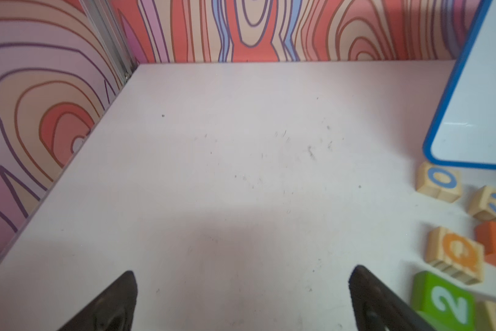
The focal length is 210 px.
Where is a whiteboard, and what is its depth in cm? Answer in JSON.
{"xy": [476, 130], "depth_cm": 18.9}
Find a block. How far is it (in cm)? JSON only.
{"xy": [442, 303], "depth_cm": 14.4}
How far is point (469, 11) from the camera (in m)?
0.33
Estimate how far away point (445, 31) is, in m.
0.35
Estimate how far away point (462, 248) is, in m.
0.16
